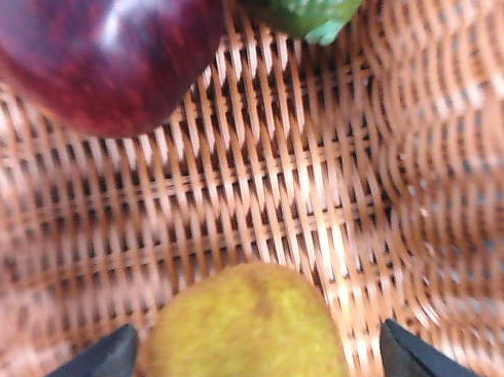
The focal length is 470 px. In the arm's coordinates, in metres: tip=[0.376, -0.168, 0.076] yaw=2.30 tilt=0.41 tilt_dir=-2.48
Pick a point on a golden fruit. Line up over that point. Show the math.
Golden fruit: at (249, 373)
Spot straight below the gripper: (263, 335)
Error right in the picture ~ -0.004 m
Error up in the picture ~ -0.007 m
Picture right, in the arm's axes = (cos(yaw), sin(yaw)) = (cos(2.30), sin(2.30)) = (-0.666, 0.746)
Picture up, in the arm's axes = (-sin(yaw), cos(yaw)) = (-0.746, -0.666)
Move = error right * picture right + error up * picture up = -0.004 * (-0.666, 0.746) + (-0.007) * (-0.746, -0.666) = (0.008, 0.002) m
New position = tip + move = (0.376, -0.168) + (0.008, 0.002) = (0.384, -0.166) m
Distance to move = sqrt(0.008**2 + 0.002**2) = 0.008 m
Lined up before the move (within 0.02 m)? 0.008 < 0.02, so yes
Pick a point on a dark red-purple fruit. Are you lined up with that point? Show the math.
Dark red-purple fruit: at (98, 43)
Spot straight below the gripper: (263, 335)
Error right in the picture ~ -0.036 m
Error up in the picture ~ 0.069 m
Picture right, in the arm's axes = (cos(yaw), sin(yaw)) = (cos(2.30), sin(2.30)) = (-0.666, 0.746)
Picture up, in the arm's axes = (-sin(yaw), cos(yaw)) = (-0.746, -0.666)
Move = error right * picture right + error up * picture up = -0.036 * (-0.666, 0.746) + 0.069 * (-0.746, -0.666) = (-0.027, -0.073) m
New position = tip + move = (0.376, -0.168) + (-0.027, -0.073) = (0.349, -0.241) m
Distance to move = sqrt((-0.027)**2 + (-0.073)**2) = 0.078 m
Lined up (within 0.02 m)? 0.078 >= 0.02, so no
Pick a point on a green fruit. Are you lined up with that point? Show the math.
Green fruit: at (303, 0)
Spot straight below the gripper: (263, 335)
Error right in the picture ~ 0.011 m
Error up in the picture ~ 0.087 m
Picture right, in the arm's axes = (cos(yaw), sin(yaw)) = (cos(2.30), sin(2.30)) = (-0.666, 0.746)
Picture up, in the arm's axes = (-sin(yaw), cos(yaw)) = (-0.746, -0.666)
Move = error right * picture right + error up * picture up = 0.011 * (-0.666, 0.746) + 0.087 * (-0.746, -0.666) = (-0.072, -0.050) m
New position = tip + move = (0.376, -0.168) + (-0.072, -0.050) = (0.304, -0.218) m
Distance to move = sqrt((-0.072)**2 + (-0.050)**2) = 0.088 m
Lined up (within 0.02 m)? 0.088 >= 0.02, so no
